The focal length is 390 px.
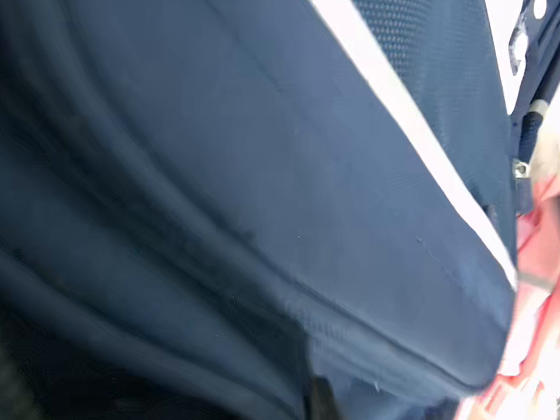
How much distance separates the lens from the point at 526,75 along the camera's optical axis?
0.243 metres

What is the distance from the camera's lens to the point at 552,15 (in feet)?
0.795

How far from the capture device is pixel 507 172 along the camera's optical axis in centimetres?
21.0

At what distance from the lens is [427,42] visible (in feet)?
0.394

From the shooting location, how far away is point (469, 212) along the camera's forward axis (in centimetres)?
15.7

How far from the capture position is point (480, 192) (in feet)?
0.579

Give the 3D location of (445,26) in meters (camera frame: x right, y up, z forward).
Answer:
(0.056, 0.058, 0.127)

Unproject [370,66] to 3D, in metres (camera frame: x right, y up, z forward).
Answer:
(0.023, 0.034, 0.095)

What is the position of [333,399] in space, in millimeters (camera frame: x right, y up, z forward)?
(12, -39, 91)

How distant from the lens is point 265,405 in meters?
0.083

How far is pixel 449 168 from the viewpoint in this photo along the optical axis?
14.3 centimetres

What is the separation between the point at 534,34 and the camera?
229 mm
